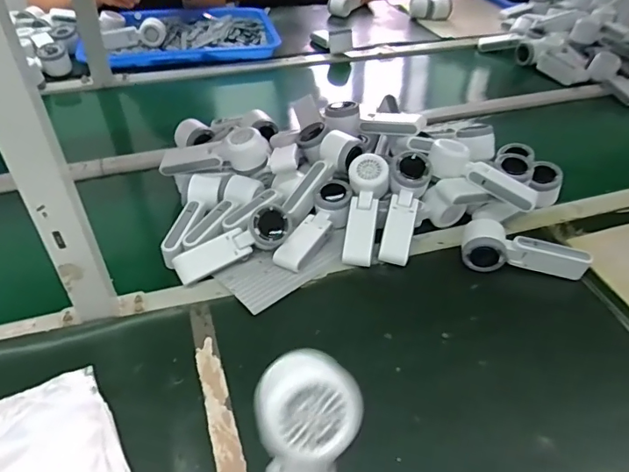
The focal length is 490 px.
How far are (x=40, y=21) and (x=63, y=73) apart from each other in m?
0.256

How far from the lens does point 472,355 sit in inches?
22.57

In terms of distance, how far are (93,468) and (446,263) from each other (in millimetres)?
487

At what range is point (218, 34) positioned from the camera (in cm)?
123.4

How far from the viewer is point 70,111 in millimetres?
1140

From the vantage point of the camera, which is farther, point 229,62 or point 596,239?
point 229,62

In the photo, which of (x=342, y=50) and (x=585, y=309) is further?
(x=342, y=50)

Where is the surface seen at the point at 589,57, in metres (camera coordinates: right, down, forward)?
(0.631, -0.410, 1.137)

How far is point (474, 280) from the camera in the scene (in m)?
0.669

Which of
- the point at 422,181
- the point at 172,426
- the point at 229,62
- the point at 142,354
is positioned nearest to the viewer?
the point at 172,426

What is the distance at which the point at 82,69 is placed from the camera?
1.099m

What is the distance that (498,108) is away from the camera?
3.465 feet

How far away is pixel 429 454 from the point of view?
0.512 m

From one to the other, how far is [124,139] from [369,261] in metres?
0.707

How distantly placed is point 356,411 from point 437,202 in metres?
0.480

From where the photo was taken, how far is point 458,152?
2.384 ft

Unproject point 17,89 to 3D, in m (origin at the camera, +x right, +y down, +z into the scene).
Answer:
(-0.241, -0.119, 0.402)

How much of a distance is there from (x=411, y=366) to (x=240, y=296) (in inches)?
8.98

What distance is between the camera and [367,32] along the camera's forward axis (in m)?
1.534

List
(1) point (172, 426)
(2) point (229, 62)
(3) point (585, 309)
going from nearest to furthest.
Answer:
(1) point (172, 426) < (3) point (585, 309) < (2) point (229, 62)

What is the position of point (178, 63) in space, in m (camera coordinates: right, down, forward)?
(-0.317, -0.402, 1.156)

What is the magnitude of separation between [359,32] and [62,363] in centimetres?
133.5

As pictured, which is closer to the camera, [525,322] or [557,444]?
[557,444]
